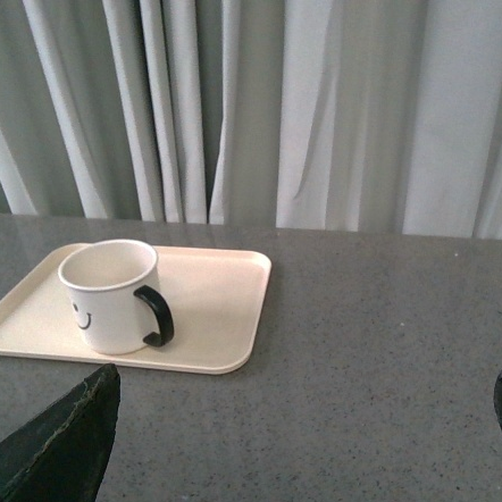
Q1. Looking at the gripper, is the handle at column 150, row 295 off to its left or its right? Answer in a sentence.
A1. Relative to the end effector, the handle at column 150, row 295 falls on the left.

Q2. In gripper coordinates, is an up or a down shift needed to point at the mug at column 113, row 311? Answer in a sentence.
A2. In the end effector's frame, pointing straight at the mug at column 113, row 311 requires the gripper to move down.

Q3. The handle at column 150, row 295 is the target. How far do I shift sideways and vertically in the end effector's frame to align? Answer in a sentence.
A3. To center the handle at column 150, row 295 on the tool axis, the gripper moves 0.123 meters to the left and 0.159 meters down.

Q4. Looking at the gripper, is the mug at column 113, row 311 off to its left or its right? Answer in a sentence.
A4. Relative to the end effector, the mug at column 113, row 311 falls on the left.

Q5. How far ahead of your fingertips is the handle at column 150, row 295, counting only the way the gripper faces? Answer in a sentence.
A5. Along where the gripper points, the separation between its tips and the handle at column 150, row 295 is 0.285 meters.

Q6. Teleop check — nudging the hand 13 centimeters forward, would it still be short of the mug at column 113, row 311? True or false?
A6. True.

